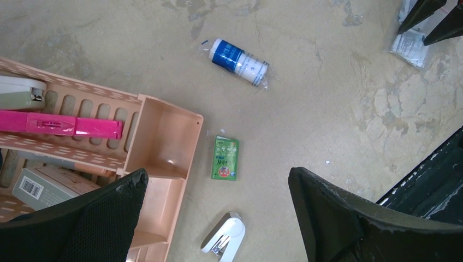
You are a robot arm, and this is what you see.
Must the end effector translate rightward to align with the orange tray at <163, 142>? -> no
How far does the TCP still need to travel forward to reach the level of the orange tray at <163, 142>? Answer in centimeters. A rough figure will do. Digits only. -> 13
